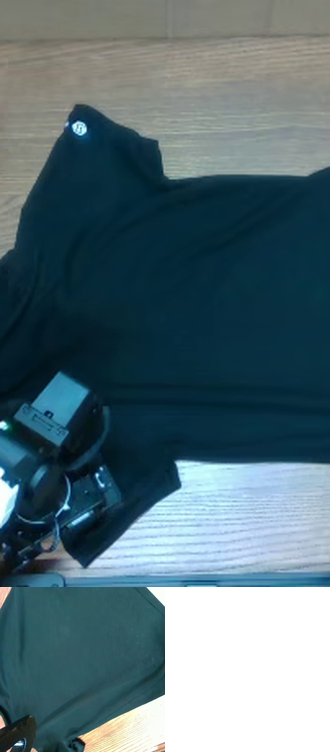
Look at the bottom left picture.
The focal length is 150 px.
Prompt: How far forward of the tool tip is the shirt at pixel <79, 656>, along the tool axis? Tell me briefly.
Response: Roughly 24.5 cm ahead of the tips.

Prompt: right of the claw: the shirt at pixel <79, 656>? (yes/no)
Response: No.

